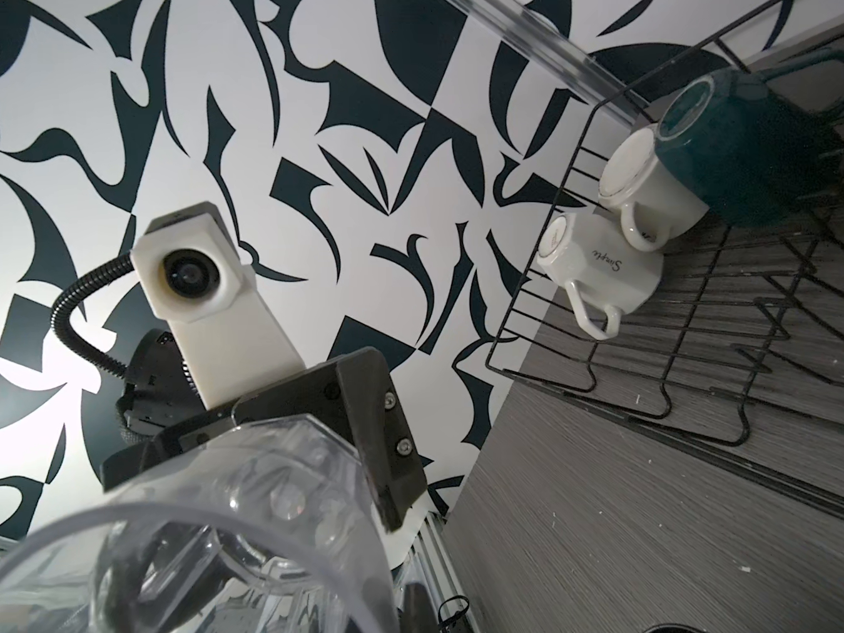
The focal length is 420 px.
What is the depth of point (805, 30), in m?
0.434
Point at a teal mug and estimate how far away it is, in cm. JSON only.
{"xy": [745, 147], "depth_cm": 31.0}
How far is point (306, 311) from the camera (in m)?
0.661
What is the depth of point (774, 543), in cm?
29.5
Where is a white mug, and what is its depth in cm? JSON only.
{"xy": [657, 209], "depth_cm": 41.3}
